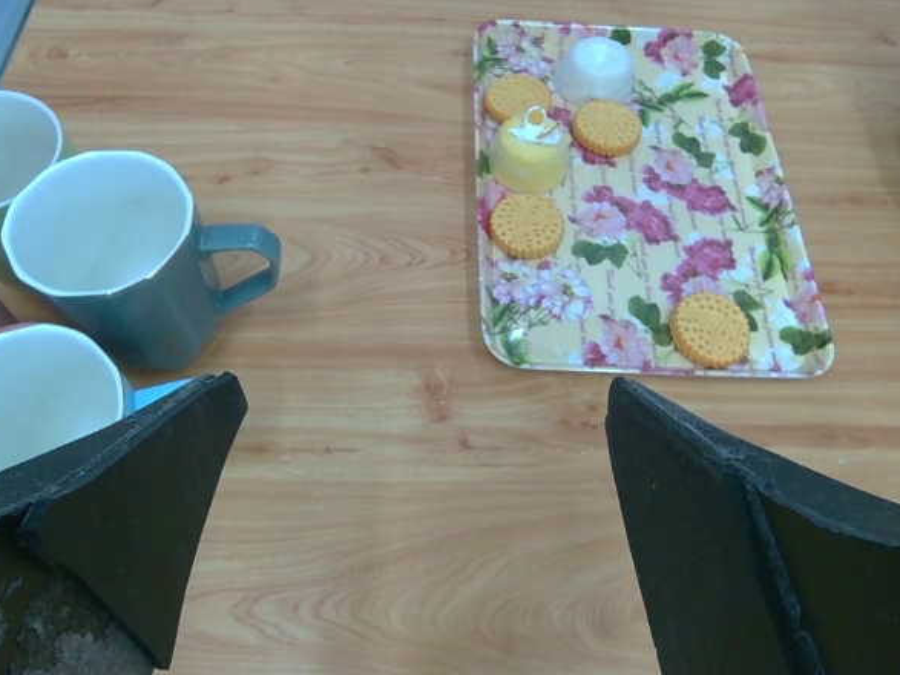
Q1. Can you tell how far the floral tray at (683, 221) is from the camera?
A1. About 0.447 m.

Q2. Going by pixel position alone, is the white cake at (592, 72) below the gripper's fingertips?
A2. No.

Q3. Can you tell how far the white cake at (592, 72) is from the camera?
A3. About 0.475 m.

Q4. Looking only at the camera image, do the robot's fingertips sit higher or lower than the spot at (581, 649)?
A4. Higher.

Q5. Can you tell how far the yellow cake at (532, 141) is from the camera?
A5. About 0.433 m.

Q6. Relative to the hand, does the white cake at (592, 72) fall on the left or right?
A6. Right.

